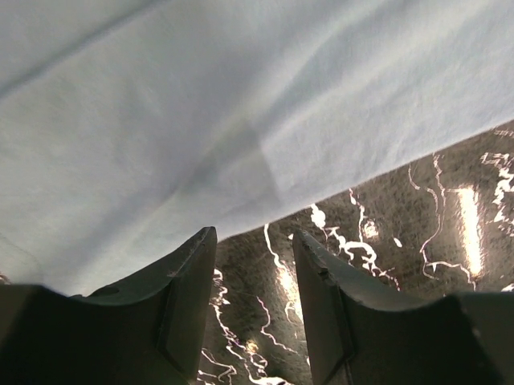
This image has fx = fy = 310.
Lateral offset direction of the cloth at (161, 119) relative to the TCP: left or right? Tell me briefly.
The cloth at (161, 119) lies to the gripper's left.
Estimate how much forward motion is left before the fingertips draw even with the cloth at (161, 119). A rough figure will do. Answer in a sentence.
In the pointing direction, the distance still to close between the jaws and the cloth at (161, 119) is 4cm.
